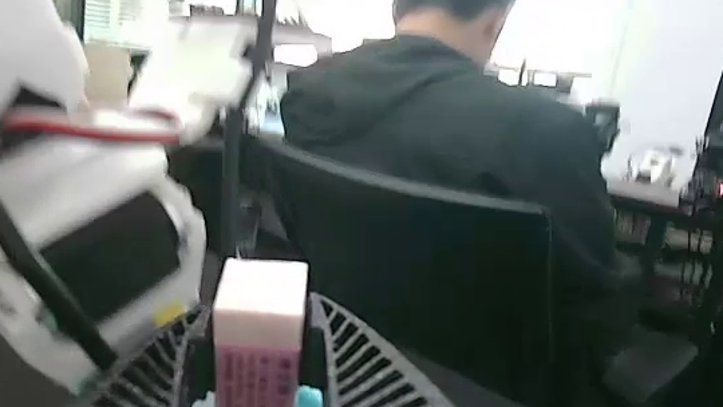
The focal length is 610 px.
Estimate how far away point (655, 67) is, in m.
2.18
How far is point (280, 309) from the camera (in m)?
0.12
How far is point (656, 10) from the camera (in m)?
2.17
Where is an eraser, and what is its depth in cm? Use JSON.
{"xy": [260, 395], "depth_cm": 12.3}
